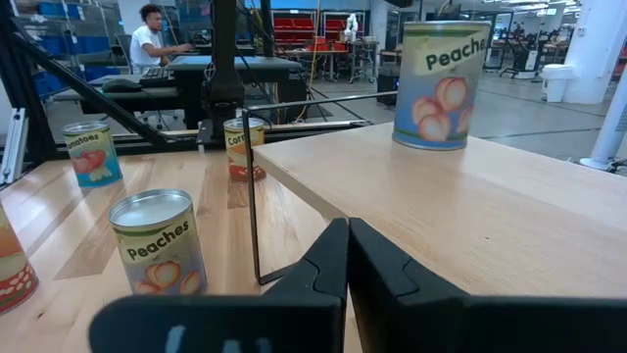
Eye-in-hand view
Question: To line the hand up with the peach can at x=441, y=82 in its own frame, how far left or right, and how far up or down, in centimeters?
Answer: The in-plane displacement from the gripper axis to the peach can at x=441, y=82 amounts to 8.2 cm to the right and 4.0 cm up.

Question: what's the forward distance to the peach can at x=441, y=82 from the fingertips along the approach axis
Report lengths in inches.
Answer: About 6.2 in along the axis.

